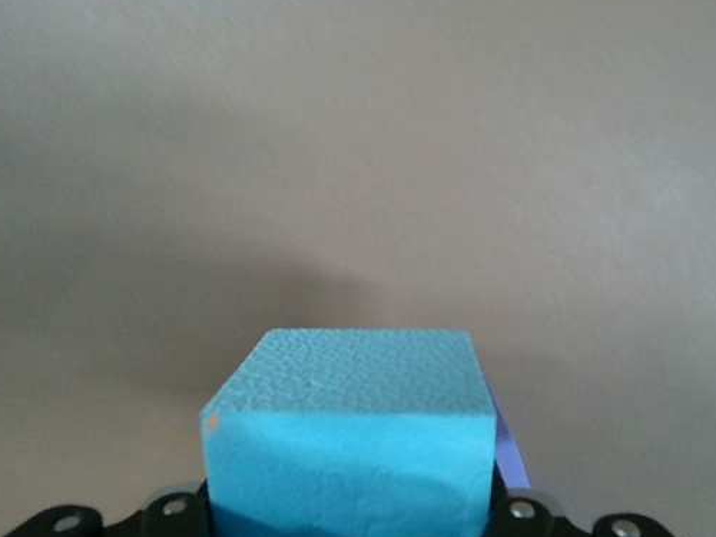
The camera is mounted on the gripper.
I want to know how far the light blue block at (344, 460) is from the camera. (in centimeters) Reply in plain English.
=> The estimated depth of the light blue block at (344, 460) from the camera is 10.9 centimeters.
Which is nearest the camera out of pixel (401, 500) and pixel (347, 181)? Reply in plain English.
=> Between pixel (401, 500) and pixel (347, 181), the lens is nearest to pixel (401, 500).
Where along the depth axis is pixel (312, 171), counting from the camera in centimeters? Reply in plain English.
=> The camera is separated from pixel (312, 171) by 22.7 centimeters.
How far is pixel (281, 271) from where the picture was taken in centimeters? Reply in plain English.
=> From where the picture was taken, pixel (281, 271) is about 23.5 centimeters away.
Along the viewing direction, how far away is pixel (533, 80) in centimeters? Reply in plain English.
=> In camera coordinates, pixel (533, 80) has a depth of 21.5 centimeters.
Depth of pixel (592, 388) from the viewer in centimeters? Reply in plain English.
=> Judging by eye, pixel (592, 388) is 23.7 centimeters from the camera.
